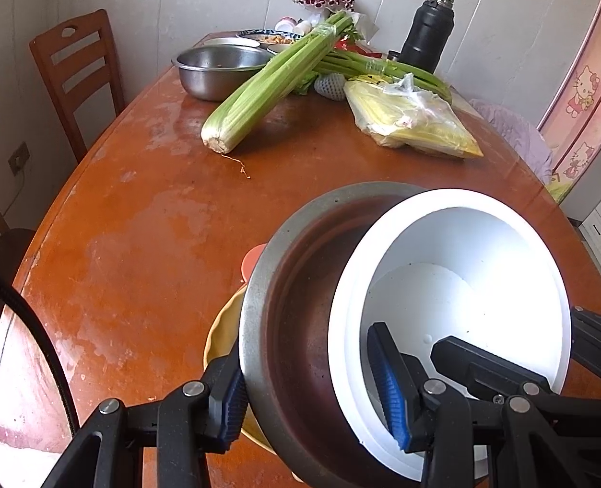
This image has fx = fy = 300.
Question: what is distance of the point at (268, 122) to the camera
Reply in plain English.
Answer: Along the camera's viewing axis, the point at (268, 122) is 37.9 centimeters out.

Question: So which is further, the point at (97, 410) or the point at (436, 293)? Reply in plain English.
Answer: As for the point at (97, 410) and the point at (436, 293), the farther away is the point at (436, 293).

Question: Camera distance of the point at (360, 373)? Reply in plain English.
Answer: The distance between the camera and the point at (360, 373) comes out to 7.7 centimeters.

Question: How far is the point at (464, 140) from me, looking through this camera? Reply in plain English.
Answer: The point at (464, 140) has a depth from the camera of 39.1 centimeters.

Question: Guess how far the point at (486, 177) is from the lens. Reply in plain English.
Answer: The estimated depth of the point at (486, 177) from the camera is 42.2 centimeters.

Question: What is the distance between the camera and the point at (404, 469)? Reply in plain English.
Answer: Along the camera's viewing axis, the point at (404, 469) is 6.6 centimeters out.

